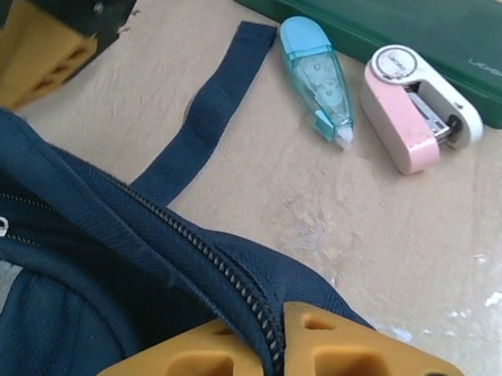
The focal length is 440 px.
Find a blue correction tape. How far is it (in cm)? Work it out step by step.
Location: (316, 77)
Opposite edges: (295, 91), (343, 73)
Size in pixels = sqrt((343 - 295)**2 + (91 - 73)**2) = 51 px
True size ~ 2.8 cm
Distance from the camera = focal length * true size / size in pixels = 440 * 2.8 / 51 = 24.2 cm
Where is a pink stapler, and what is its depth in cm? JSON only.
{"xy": [416, 111], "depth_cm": 21.7}
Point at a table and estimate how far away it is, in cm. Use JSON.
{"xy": [456, 268], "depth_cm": 19.7}
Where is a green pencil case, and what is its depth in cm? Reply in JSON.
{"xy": [399, 6], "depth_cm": 26.0}
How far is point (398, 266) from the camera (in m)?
0.20
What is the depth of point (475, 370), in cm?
17.4
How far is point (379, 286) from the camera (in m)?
0.19
